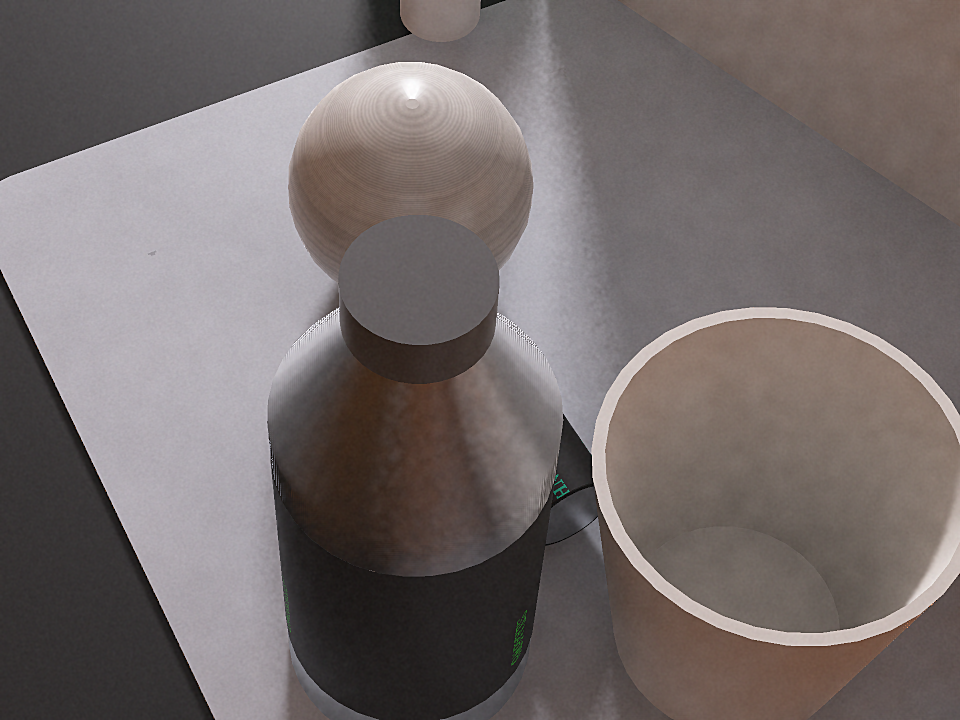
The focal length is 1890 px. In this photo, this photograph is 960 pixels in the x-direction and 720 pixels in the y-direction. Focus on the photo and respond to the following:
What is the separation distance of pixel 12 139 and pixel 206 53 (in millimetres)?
66

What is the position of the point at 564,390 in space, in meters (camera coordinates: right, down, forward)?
(0.023, 0.008, 0.520)

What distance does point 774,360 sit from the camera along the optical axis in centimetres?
44.8

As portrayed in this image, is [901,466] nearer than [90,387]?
Yes

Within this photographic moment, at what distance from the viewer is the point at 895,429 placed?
1.450 ft

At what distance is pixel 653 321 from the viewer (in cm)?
53.4

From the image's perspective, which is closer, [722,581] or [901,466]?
[901,466]

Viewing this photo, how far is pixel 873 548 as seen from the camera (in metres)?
0.461

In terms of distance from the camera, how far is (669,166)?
566 mm

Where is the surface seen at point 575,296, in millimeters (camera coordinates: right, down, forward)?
(27, -18, 538)

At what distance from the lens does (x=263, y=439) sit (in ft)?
1.664

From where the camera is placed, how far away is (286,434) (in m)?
0.379

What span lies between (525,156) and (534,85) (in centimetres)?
8.2

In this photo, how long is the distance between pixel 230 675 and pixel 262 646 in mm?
11

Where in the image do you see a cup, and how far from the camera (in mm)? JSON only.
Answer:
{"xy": [771, 510], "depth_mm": 486}

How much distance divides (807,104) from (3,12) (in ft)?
0.823

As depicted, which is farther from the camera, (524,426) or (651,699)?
(651,699)

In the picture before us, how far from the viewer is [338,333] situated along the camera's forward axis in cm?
36.8
